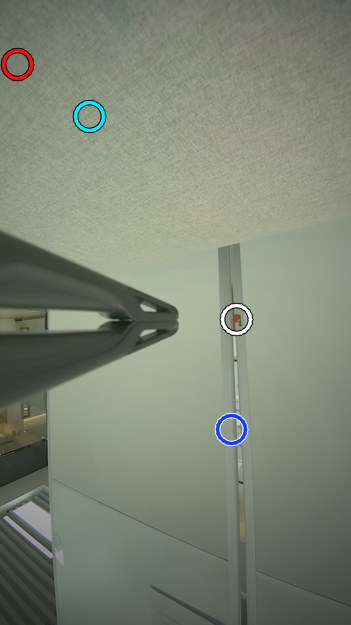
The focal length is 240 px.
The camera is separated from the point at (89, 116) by 0.16 m.
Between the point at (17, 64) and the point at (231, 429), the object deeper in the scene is the point at (231, 429).
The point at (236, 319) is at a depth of 0.73 m.
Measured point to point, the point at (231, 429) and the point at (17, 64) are 0.83 m apart.
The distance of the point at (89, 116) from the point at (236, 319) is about 0.63 m.
